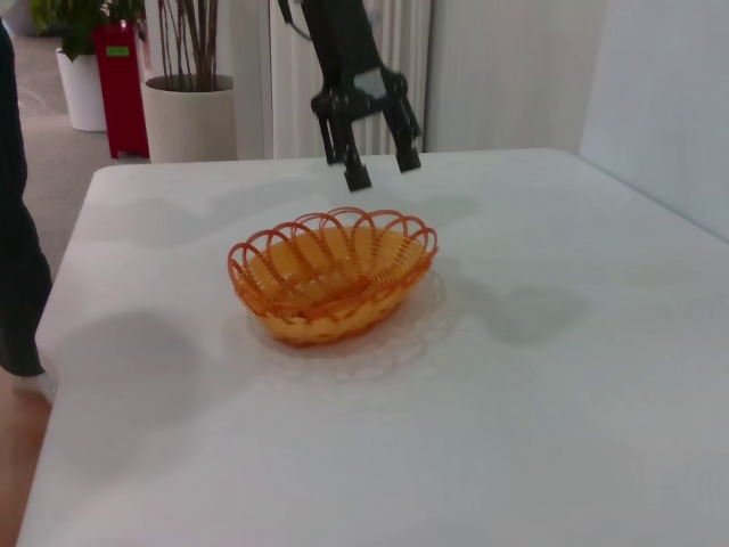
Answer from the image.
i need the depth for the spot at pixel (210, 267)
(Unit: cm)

The depth is 57.5 centimetres.

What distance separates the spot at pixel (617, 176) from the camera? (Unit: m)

About 0.840 metres from the camera.

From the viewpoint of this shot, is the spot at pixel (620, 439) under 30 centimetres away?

no

